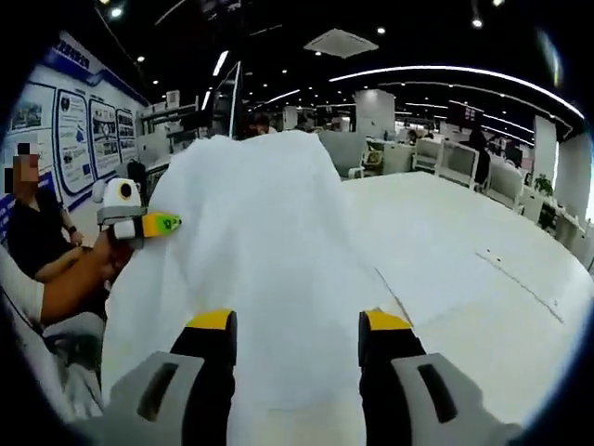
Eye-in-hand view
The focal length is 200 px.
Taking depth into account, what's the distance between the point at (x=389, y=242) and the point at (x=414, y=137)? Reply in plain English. Estimated: 451.4 cm.
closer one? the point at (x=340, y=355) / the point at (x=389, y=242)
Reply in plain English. The point at (x=340, y=355) is closer to the camera.
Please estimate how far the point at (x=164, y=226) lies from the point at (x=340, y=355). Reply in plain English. My estimate is 22.8 cm.
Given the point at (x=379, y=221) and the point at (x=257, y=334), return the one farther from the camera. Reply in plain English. The point at (x=379, y=221) is farther.
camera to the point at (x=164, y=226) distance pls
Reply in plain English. I'd estimate 19.0 cm.
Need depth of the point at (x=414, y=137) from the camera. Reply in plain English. Maybe 349.8 cm.
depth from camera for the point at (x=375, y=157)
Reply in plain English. 305.5 cm, roughly.
